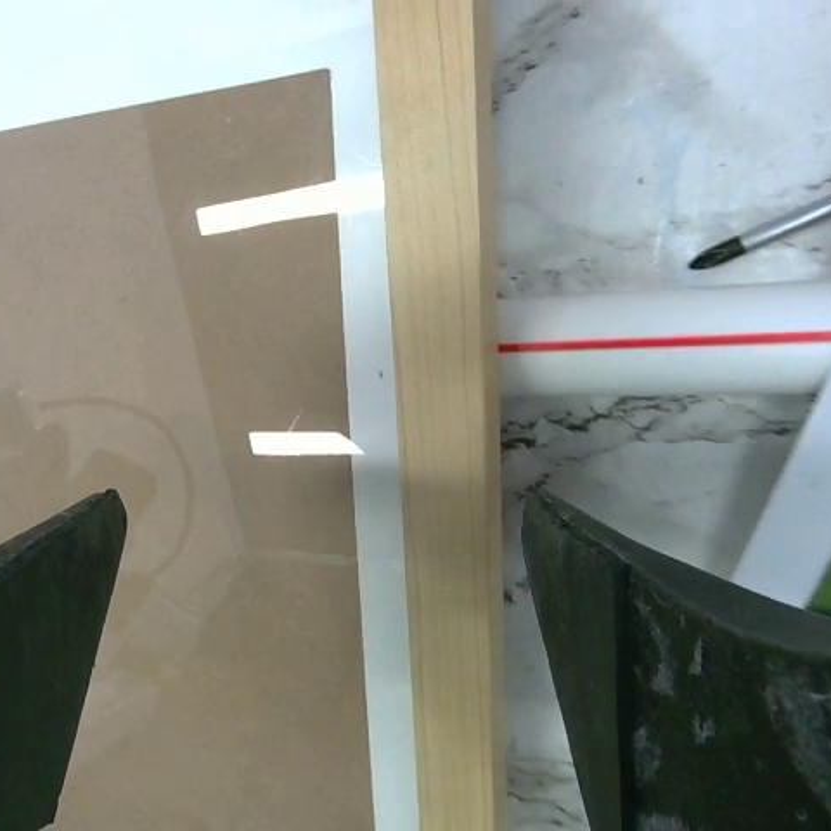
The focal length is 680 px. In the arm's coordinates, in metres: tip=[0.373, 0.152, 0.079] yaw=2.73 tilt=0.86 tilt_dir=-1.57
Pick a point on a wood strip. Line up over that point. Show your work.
Wood strip: at (431, 42)
Going straight down, the gripper lands at: (382, 481)
Gap right in the image ≈ 0.022 m
Gap up in the image ≈ 0.099 m
Image right, in the arm's axes = (cos(yaw), sin(yaw)) = (cos(2.73), sin(2.73)) = (-0.916, 0.400)
Image up, in the arm's axes = (-sin(yaw), cos(yaw)) = (-0.400, -0.916)
Move = gap right * image right + gap up * image up = 0.022 * (-0.916, 0.400) + 0.099 * (-0.400, -0.916) = (-0.060, -0.082) m
Target = tip + move = (0.373, 0.152) + (-0.060, -0.082) = (0.313, 0.070) m
Distance to move = sqrt((-0.060)^2 + (-0.082)^2) = 0.102 m
Already lined up (within 0.02 m)? 0.102 >= 0.02, so no
